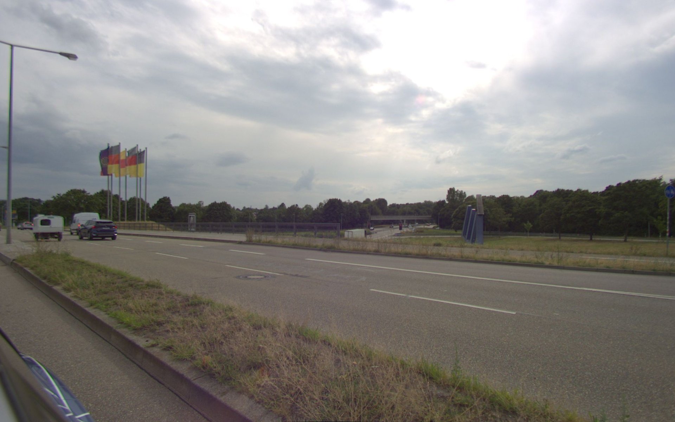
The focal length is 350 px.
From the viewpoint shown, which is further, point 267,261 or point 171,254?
point 171,254

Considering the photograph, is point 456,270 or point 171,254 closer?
point 456,270

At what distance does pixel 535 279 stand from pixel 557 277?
123 cm

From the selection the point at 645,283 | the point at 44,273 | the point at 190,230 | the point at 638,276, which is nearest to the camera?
the point at 44,273

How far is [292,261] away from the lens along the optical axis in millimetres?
14388

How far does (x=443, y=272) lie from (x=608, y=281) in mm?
4405

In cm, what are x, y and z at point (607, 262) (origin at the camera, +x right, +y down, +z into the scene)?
(1042, 193, 1327)

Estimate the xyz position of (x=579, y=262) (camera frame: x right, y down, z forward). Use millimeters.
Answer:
(9508, 1976, 13490)

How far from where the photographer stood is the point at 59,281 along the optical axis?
23.1 ft

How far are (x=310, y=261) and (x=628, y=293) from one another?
1001cm

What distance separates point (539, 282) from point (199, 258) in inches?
496

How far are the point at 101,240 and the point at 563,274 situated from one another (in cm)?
2841

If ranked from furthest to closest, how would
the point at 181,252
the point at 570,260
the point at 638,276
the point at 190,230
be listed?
the point at 190,230 > the point at 181,252 > the point at 570,260 > the point at 638,276

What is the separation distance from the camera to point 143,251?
18.2 m

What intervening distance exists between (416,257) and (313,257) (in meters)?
4.72

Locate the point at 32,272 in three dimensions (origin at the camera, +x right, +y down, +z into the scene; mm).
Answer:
(-7307, 1472, 8554)

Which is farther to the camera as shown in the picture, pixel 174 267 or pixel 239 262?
pixel 239 262

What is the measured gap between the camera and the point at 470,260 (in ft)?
47.6

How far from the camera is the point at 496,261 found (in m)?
14.0

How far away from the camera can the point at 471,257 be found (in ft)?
48.8

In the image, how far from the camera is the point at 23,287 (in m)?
7.75

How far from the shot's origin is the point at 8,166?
706 inches

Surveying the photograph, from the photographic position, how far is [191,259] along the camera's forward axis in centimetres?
1436
